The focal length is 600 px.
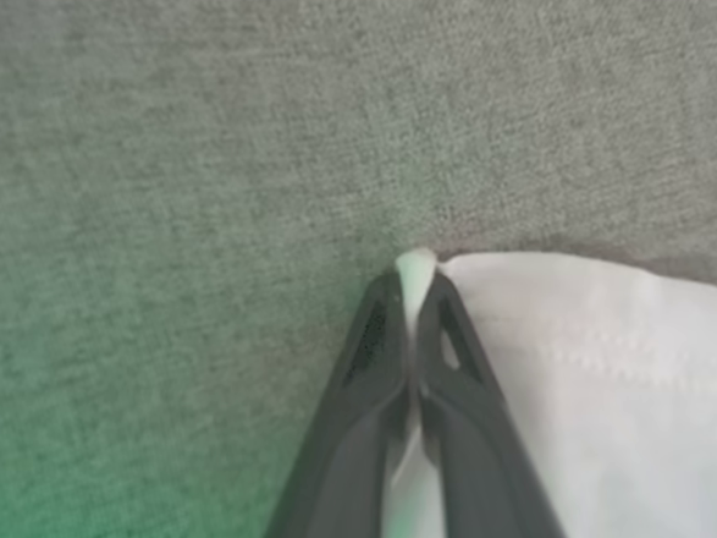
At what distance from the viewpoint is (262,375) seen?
9.8 cm

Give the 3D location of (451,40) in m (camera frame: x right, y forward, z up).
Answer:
(0.016, 0.098, 0.039)

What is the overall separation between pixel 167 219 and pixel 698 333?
0.291ft

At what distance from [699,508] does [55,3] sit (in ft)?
0.431

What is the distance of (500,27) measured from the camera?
10.0 cm

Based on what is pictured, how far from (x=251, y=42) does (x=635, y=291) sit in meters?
0.075

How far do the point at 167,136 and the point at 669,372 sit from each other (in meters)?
0.091

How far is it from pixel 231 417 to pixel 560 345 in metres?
0.054

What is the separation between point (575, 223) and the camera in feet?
0.344

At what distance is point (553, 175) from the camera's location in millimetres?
104

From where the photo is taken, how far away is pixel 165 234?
9.3 cm

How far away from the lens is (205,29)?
0.298 feet

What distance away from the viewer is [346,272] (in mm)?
99

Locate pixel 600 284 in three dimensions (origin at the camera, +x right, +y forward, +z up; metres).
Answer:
(0.041, 0.099, -0.003)

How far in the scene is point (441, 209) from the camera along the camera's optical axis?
0.101 meters

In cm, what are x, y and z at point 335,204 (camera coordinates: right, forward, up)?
(-0.4, 9.7, 1.0)

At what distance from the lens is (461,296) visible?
91 millimetres

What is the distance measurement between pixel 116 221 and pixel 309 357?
3.5cm
